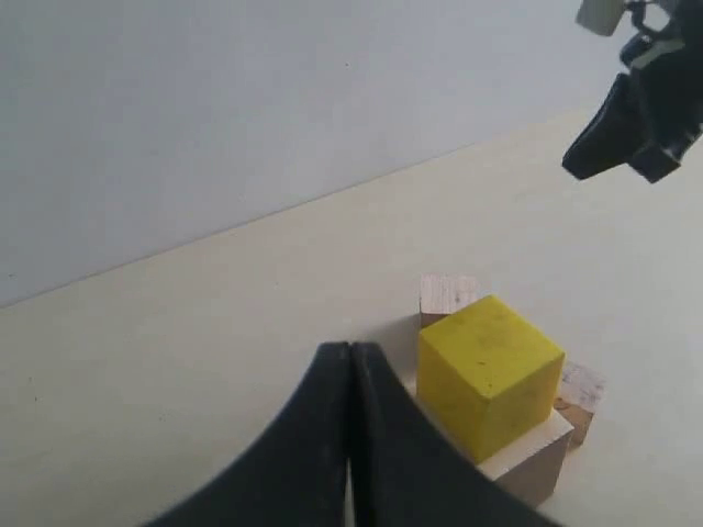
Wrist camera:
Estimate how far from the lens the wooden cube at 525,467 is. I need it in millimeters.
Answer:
330 millimeters
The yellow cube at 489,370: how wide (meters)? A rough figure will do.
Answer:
0.08 meters
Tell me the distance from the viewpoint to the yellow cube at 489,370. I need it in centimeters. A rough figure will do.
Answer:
30 centimeters
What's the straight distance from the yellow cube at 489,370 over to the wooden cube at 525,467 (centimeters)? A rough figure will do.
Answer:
8 centimeters
